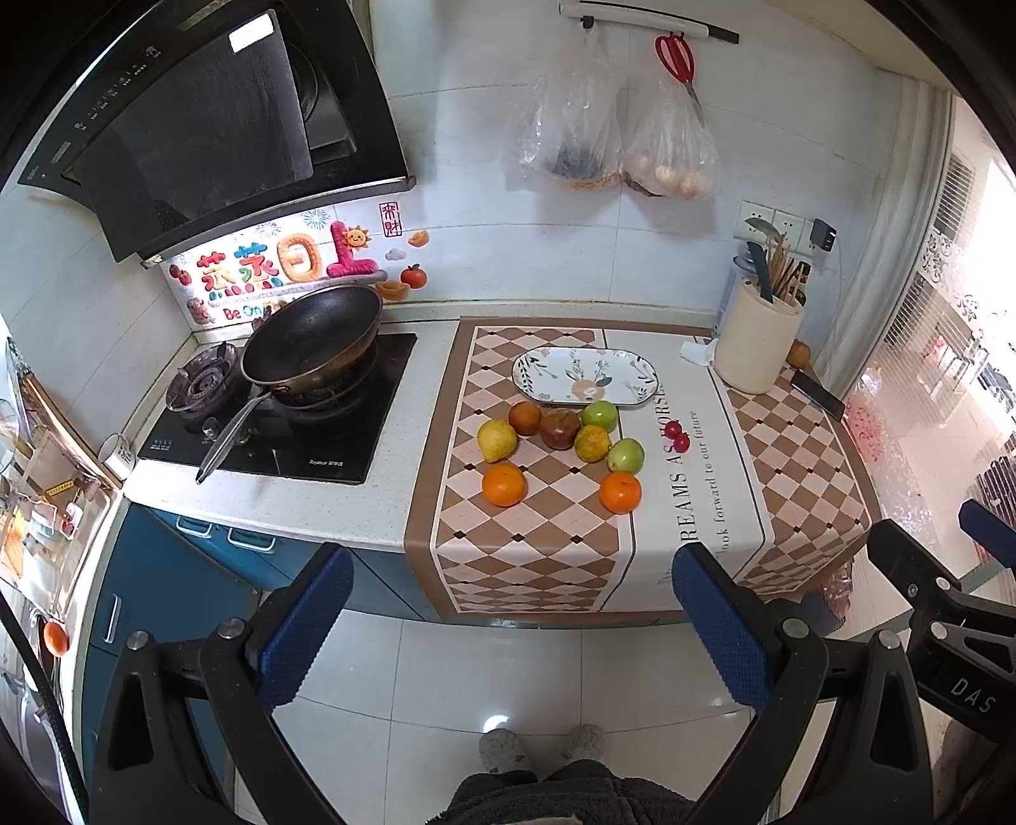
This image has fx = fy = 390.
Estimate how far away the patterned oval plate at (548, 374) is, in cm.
75.0
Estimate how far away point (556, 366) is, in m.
0.76
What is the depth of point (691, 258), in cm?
73.2
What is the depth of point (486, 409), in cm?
70.1
